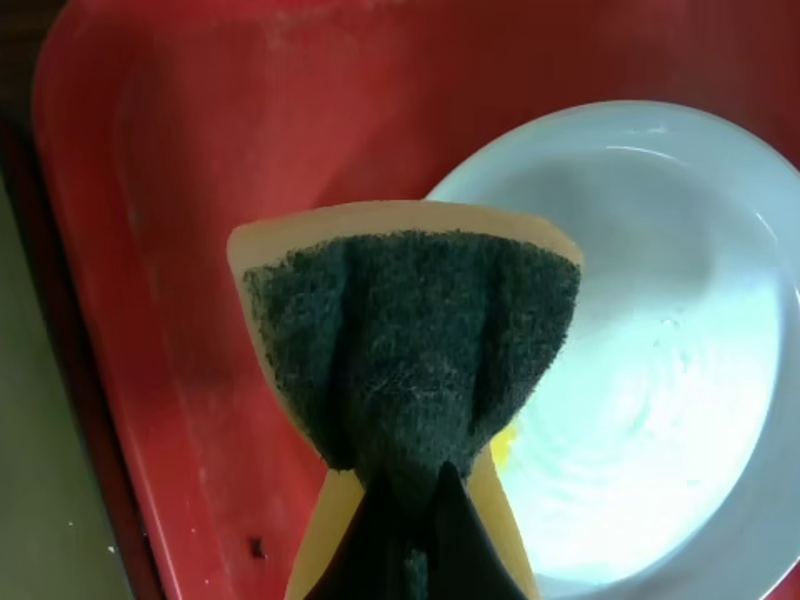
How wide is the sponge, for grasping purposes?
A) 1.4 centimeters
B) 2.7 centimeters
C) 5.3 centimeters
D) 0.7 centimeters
C) 5.3 centimeters
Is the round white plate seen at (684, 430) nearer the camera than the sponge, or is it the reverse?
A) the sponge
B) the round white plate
A) the sponge
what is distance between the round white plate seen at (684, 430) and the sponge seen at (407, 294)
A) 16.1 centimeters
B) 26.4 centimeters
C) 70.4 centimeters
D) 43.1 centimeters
A) 16.1 centimeters
